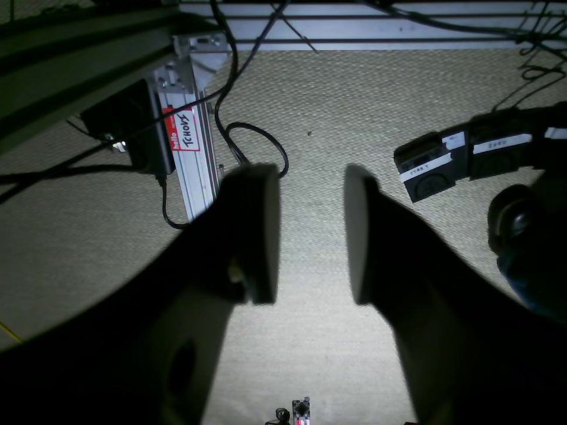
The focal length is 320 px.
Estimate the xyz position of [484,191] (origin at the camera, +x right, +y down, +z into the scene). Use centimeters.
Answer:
(44.3, -4.6, 67.7)

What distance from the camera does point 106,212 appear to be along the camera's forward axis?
2.717 feet

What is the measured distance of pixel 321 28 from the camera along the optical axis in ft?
1.55

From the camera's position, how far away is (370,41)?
48.2cm

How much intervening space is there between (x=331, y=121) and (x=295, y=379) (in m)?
0.89

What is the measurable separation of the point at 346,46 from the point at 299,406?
4.011 ft

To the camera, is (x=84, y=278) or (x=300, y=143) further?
(x=84, y=278)

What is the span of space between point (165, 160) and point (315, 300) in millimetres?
539

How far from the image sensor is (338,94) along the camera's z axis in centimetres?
60.5

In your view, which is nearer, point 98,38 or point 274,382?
point 98,38

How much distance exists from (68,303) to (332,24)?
1.05m

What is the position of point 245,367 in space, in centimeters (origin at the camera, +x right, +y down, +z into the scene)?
(-12.0, 51.1, 108.0)

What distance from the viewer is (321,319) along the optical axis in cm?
93.5

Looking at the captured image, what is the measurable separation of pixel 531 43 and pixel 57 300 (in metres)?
1.28

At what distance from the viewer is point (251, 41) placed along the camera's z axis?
49.3 cm

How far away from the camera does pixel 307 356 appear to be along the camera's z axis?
1039 millimetres

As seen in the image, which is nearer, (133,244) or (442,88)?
(442,88)

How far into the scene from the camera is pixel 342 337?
983mm

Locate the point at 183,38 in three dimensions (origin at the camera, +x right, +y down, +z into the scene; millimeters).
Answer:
(-130, -229, 438)

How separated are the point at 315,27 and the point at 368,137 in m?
0.25

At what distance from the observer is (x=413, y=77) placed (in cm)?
57.9

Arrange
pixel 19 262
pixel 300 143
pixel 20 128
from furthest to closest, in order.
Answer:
pixel 19 262
pixel 300 143
pixel 20 128

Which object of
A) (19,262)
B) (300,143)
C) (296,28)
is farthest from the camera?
(19,262)
